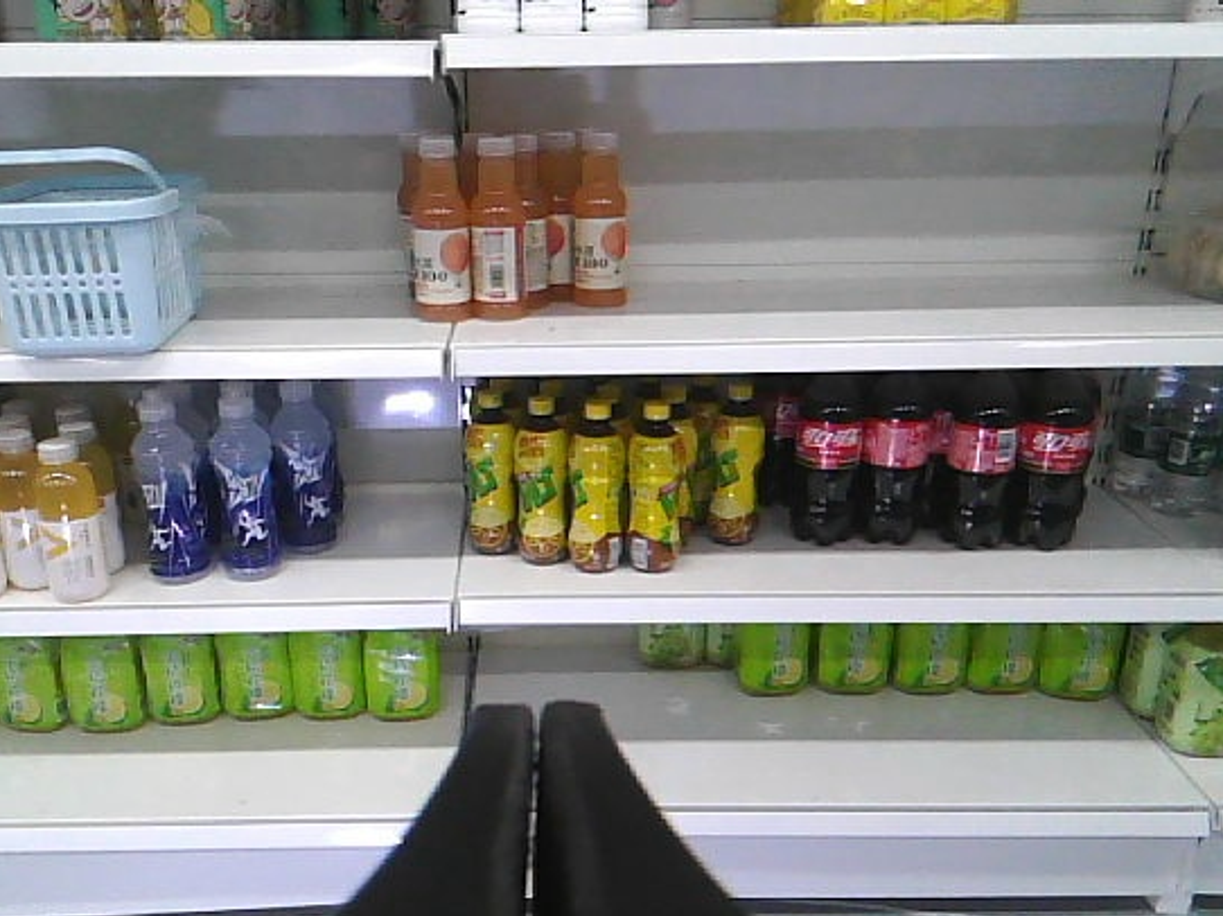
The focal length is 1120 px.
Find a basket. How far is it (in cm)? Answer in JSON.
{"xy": [91, 258], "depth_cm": 108.9}
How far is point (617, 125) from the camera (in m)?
1.42
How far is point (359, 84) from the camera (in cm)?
139.8
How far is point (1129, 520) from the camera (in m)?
1.46
